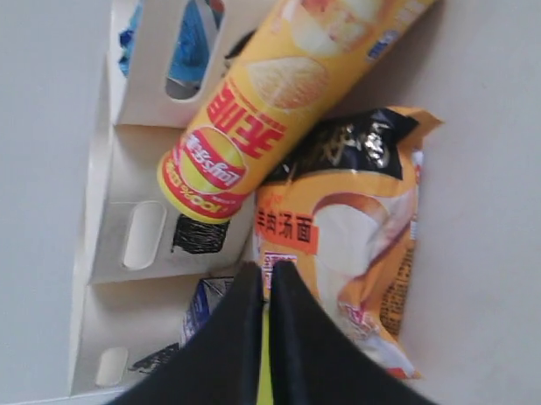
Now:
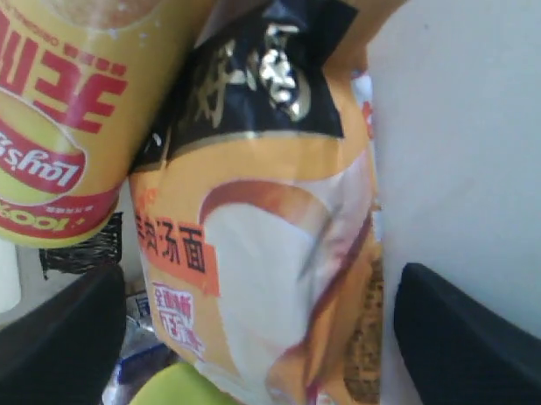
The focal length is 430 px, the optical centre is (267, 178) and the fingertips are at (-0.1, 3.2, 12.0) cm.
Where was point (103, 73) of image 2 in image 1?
[274, 129]
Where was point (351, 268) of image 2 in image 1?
[394, 247]
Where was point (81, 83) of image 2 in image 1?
[261, 132]
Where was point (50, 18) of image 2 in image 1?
[258, 100]
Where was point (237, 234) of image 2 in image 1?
[336, 217]
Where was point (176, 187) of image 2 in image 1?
[298, 194]
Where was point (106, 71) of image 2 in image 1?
[276, 128]
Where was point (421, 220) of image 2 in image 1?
[438, 228]
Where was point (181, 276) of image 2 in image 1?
[291, 246]
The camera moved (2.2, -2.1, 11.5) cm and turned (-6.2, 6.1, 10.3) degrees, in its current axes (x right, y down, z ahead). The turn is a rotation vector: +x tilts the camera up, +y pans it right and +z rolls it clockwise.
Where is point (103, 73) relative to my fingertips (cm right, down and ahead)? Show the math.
Match in image 1: (274, 129)
Lens distortion: small
Without the rotation = (274, 129) rotated by (6.2, -6.1, -10.3) degrees = (215, 85)
Shift in x = 215 − 103 = 112 px
Pixels from centre = 215 − 267 = -52 px
Depth = (focal length × move right − pixels from centre × move ahead) / shift = (430 × 2.2 − (-52) × 11.5) / 112 = (946 − (-598)) / 112 = 1544 / 112 = 13.8 cm
Right of the camera = (x − centre x) × depth / focal length = (103 − 267) × 13.8 / 430 = -5.3 cm
Down from the camera = (y − centre y) × depth / focal length = (73 − 178) × 13.8 / 430 = -3.4 cm
Offset = (right, down, depth) − fingertips = (-5.3, -3.4, 13.8) − (-0.1, 3.2, 12.0) = (-5.2, -6.6, 1.8) cm
Between the fingers? no
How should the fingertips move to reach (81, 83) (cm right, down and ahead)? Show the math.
Match in image 1: (261, 132)
Lens distortion: small
Without the rotation = (261, 132) rotated by (6.2, -6.1, -10.3) degrees = (202, 90)
Shift in x = 202 − 81 = 121 px
Pixels from centre = 202 − 267 = -65 px
Depth = (focal length × move right − pixels from centre × move ahead) / shift = (430 × 2.2 − (-65) × 11.5) / 121 = (946 − (-747.5)) / 121 = 1693.5 / 121 = 14.0 cm
Right of the camera = (x − centre x) × depth / focal length = (81 − 267) × 14.0 / 430 = -6.1 cm
Down from the camera = (y − centre y) × depth / focal length = (83 − 178) × 14.0 / 430 = -3.1 cm
Offset = (right, down, depth) − fingertips = (-6.1, -3.1, 14.0) − (-0.1, 3.2, 12.0) = (-6.0, -6.3, 2.0) cm
Between the fingers? no
